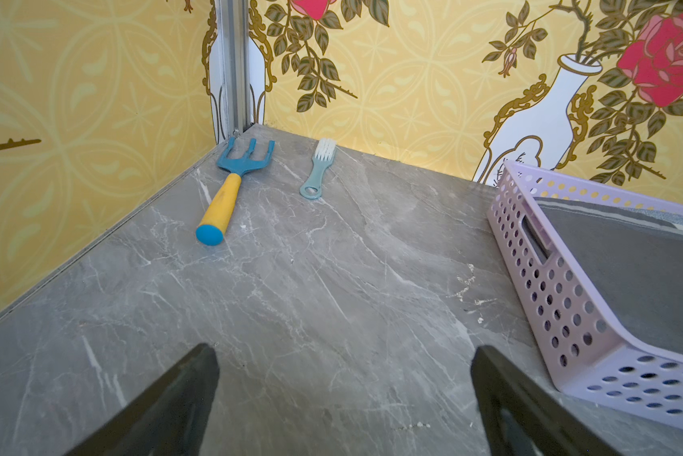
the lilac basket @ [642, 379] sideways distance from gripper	Right by 20.9 cm
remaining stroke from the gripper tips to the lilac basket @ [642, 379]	5.3 cm
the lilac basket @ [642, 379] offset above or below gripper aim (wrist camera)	Down by 9.6 cm
